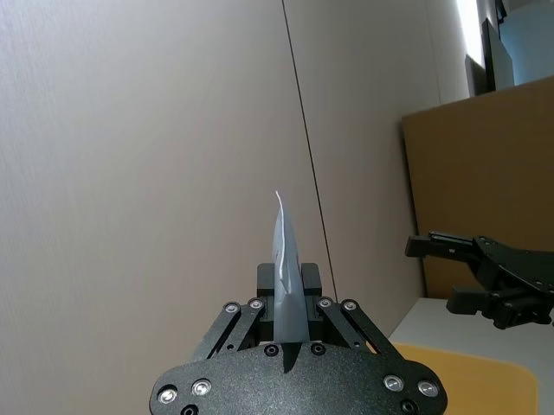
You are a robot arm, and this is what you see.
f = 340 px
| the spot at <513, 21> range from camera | 307 cm |
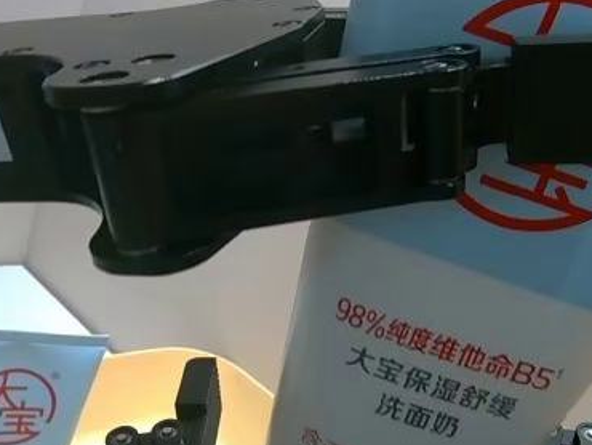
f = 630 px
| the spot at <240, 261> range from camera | 53 cm |
